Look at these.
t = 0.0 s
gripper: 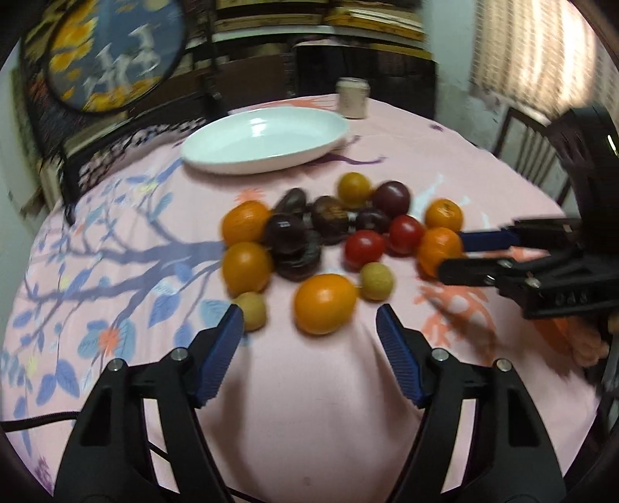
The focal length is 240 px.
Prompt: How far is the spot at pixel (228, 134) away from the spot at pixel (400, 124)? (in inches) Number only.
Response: 13.8

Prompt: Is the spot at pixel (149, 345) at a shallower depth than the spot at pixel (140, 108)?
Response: yes

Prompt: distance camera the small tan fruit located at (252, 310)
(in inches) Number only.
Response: 5.5

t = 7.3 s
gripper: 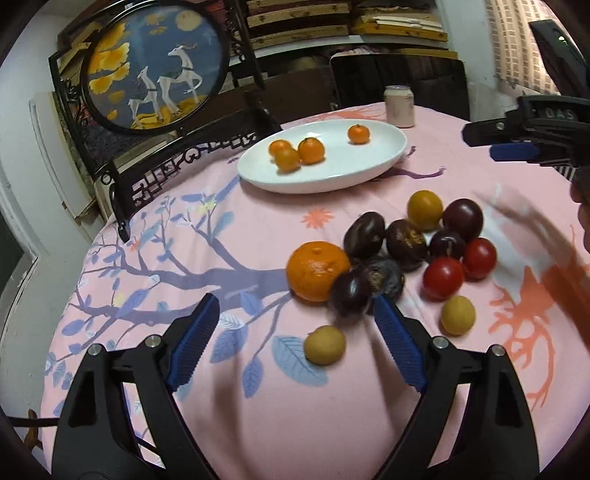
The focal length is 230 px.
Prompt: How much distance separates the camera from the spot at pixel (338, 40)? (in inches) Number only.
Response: 34.9

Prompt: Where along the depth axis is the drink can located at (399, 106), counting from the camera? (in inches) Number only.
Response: 14.9

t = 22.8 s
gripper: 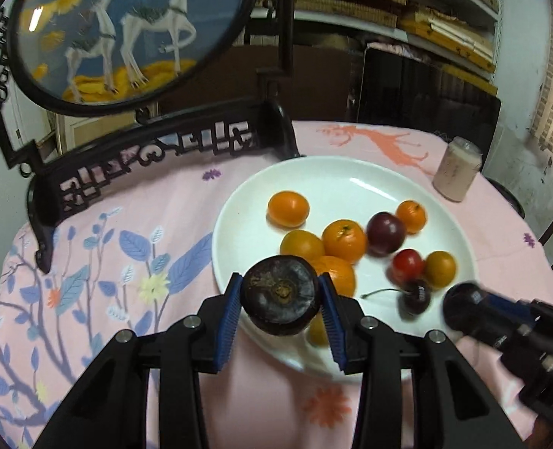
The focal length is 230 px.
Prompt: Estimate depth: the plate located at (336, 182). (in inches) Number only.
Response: 11.0

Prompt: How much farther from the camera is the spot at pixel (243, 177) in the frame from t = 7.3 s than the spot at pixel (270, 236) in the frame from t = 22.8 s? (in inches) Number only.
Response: 2.1

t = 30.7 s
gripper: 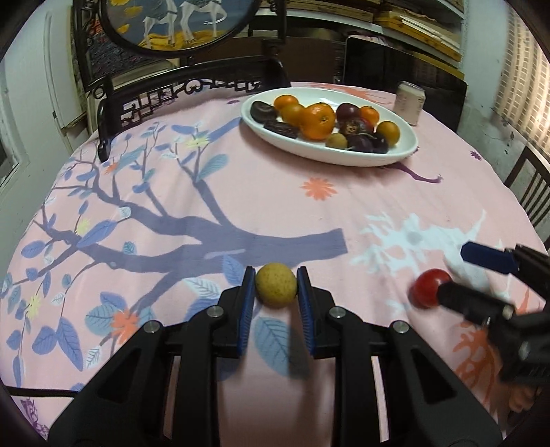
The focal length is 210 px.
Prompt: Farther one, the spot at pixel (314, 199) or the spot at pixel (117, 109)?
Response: spot at pixel (117, 109)

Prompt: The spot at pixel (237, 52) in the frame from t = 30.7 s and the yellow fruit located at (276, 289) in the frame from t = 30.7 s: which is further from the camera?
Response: spot at pixel (237, 52) in the frame from t = 30.7 s

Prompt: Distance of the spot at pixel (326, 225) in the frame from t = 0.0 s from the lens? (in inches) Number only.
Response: 7.3

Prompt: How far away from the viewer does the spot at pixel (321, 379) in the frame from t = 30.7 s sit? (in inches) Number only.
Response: 3.7

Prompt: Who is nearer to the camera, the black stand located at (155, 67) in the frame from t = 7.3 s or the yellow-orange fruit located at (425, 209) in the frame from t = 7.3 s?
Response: yellow-orange fruit

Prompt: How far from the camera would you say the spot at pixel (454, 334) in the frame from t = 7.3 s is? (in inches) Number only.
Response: 4.3

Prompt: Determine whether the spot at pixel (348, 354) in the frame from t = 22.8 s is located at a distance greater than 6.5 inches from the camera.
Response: no

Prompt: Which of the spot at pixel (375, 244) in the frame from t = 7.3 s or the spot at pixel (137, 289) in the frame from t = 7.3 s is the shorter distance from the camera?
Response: spot at pixel (375, 244) in the frame from t = 7.3 s

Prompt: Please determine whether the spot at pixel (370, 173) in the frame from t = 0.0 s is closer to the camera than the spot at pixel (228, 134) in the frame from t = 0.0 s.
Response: yes

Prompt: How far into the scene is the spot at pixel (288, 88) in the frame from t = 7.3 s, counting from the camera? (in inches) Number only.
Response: 39.0

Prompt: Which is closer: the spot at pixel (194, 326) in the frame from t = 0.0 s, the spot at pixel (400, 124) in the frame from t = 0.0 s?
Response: spot at pixel (194, 326) in the frame from t = 0.0 s

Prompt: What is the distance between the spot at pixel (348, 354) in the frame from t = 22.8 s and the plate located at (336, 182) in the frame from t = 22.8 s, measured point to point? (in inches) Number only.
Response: 9.4

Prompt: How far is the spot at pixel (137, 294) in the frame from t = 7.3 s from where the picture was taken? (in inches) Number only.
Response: 8.2

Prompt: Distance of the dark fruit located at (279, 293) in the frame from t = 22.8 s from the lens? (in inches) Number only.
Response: 4.2

